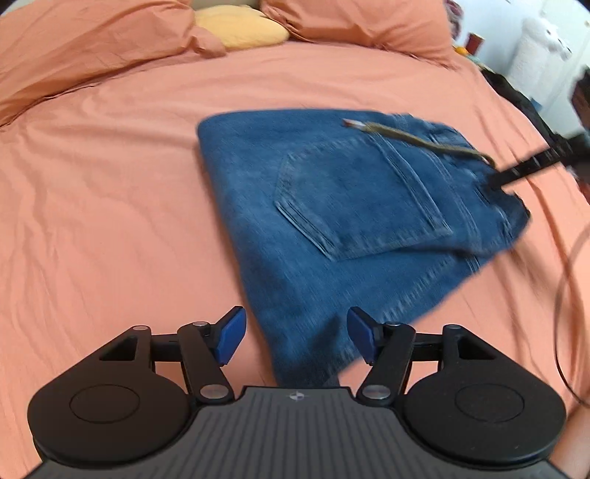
### Tell me how far into the scene the surface at 150,79 sits, measured from the camera. Answer in a sentence.
The surface at 150,79 is at a depth of 0.363 meters.

### For this image, is the surface at 212,124 less than 0.4 meters away from the camera? (Y/N)
Y

### please estimate depth for the surface at 340,425
Answer in a sentence.
The distance from the camera to the surface at 340,425 is 0.049 meters.

### The surface at 294,42: how much farther than the surface at 89,295? Answer in a sentence.
Relative to the camera, the surface at 294,42 is deeper than the surface at 89,295 by 0.314 meters.

